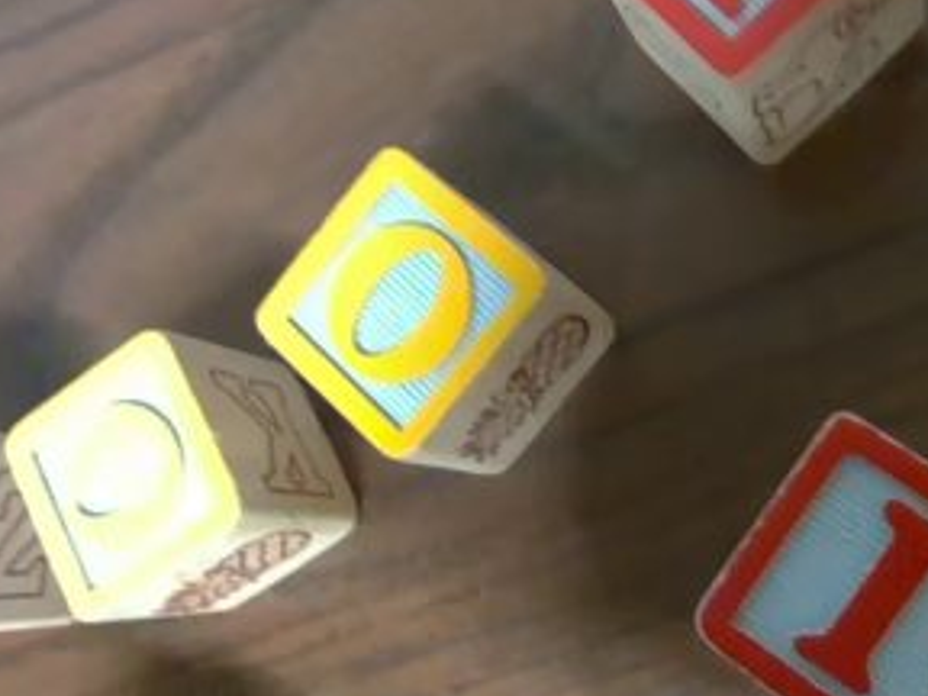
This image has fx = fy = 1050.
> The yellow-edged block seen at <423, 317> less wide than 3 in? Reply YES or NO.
YES
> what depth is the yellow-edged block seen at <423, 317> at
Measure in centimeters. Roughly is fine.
Measured from the camera, the yellow-edged block seen at <423, 317> is 13 cm away.
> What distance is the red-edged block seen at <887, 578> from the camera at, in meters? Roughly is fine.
In this image, the depth of the red-edged block seen at <887, 578> is roughly 0.11 m.
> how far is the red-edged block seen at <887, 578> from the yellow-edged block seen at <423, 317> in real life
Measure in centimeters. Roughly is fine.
A straight line from the yellow-edged block seen at <423, 317> to the red-edged block seen at <887, 578> would be 6 cm long.
